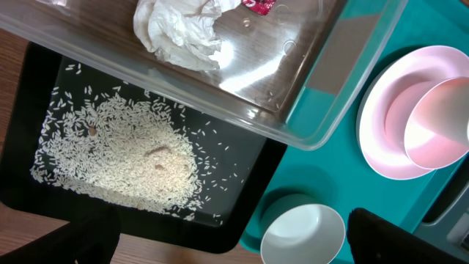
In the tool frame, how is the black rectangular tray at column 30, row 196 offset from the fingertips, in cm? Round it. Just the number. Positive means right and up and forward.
(-24, -12, 14)
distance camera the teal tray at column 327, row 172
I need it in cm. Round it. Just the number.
35
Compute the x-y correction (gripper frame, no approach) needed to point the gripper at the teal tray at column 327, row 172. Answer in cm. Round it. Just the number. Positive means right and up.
(13, -13)
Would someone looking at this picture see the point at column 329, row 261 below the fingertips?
yes
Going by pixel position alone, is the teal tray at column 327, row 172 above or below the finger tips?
above
